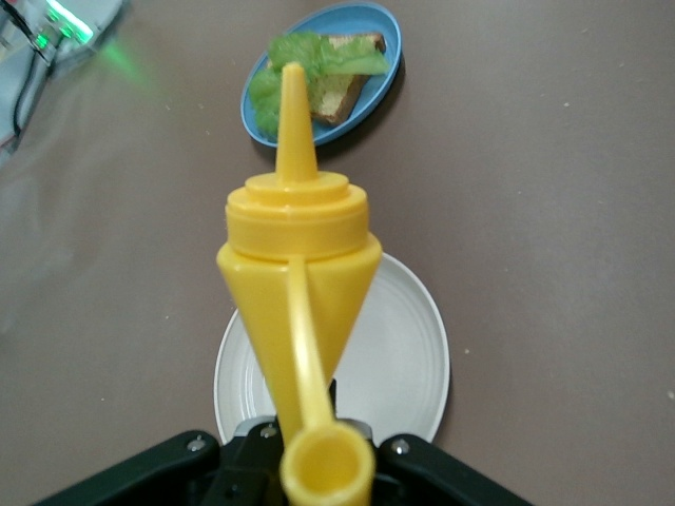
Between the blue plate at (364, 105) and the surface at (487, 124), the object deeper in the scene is the blue plate at (364, 105).
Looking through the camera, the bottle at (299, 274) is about 10.6 cm away.
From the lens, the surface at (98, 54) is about 85.9 cm away.
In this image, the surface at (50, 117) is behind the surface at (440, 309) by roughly 52.7 cm.
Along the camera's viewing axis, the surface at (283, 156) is 11.1 cm out.
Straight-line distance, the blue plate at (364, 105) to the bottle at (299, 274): 35.6 cm.
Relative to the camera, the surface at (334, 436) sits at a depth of 9.0 cm.
